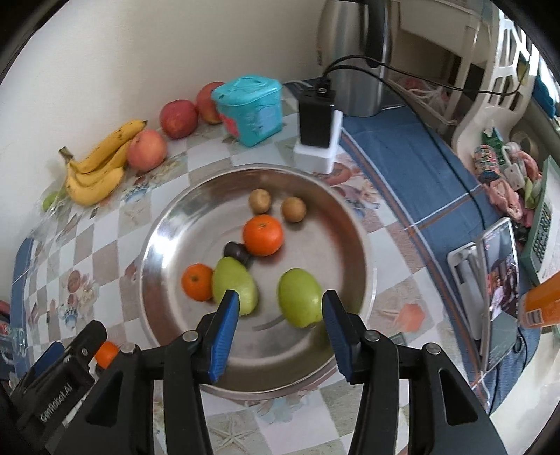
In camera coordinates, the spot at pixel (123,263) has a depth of 23.6 cm.
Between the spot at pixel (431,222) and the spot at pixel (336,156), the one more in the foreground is the spot at pixel (431,222).
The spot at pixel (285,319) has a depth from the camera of 19.2 cm.
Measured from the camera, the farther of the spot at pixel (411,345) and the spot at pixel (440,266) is the spot at pixel (440,266).
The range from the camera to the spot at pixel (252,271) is 21.6 cm.
